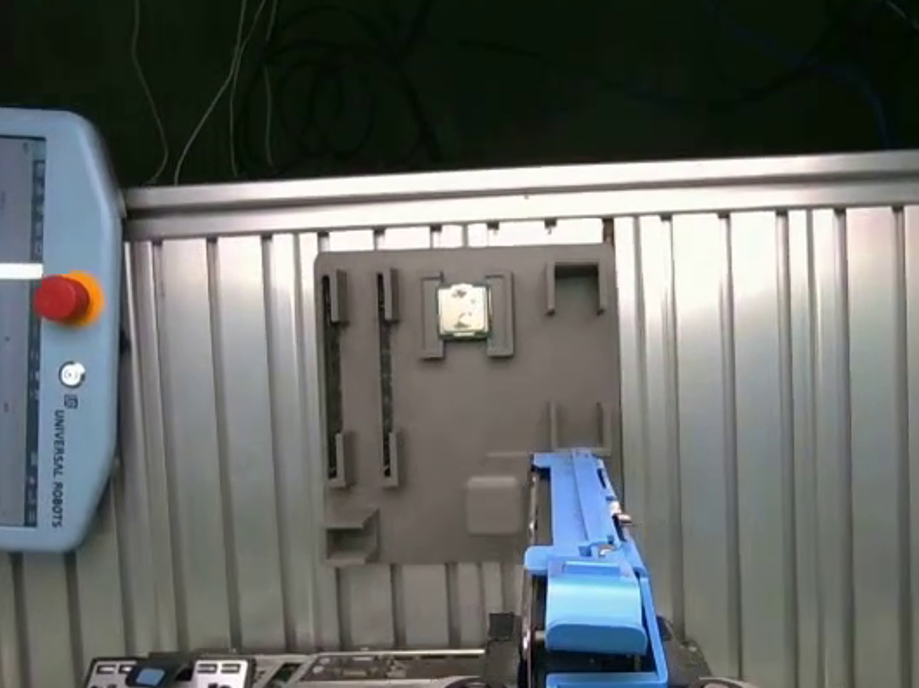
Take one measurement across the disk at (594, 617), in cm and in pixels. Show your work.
Actual size ≈ 2.6 cm
Edge pixels: (522, 617), (659, 617)
Size in the image = 659 − 522 = 137 px
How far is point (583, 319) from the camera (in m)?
0.47
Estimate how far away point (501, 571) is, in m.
0.49
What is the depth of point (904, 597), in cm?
48.0
